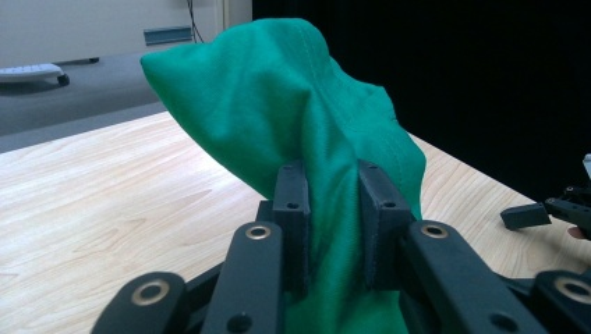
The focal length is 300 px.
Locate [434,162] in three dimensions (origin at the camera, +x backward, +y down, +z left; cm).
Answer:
(-42.0, -0.6, -19.5)

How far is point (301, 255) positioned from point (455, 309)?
3.7 cm

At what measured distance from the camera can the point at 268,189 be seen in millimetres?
116

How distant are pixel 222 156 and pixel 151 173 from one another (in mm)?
279

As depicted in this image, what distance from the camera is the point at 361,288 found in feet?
0.281

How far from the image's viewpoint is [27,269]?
24.1 cm

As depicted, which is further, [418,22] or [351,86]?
[418,22]

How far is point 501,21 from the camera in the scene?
858 mm

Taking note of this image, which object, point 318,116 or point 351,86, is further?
point 351,86

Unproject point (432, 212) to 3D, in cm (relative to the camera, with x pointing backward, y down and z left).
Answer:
(-34.2, 5.2, -15.7)

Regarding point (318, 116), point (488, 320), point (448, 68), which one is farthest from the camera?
point (448, 68)

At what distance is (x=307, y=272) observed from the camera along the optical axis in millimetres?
80

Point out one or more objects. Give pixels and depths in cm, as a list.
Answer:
- green cloth [307, 139]: 9.9 cm

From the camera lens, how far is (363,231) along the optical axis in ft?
0.285

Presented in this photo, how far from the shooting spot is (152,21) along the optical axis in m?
1.264

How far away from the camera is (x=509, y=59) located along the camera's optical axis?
2.856ft

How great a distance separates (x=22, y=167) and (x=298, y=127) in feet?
1.224

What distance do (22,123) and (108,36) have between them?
56.4cm
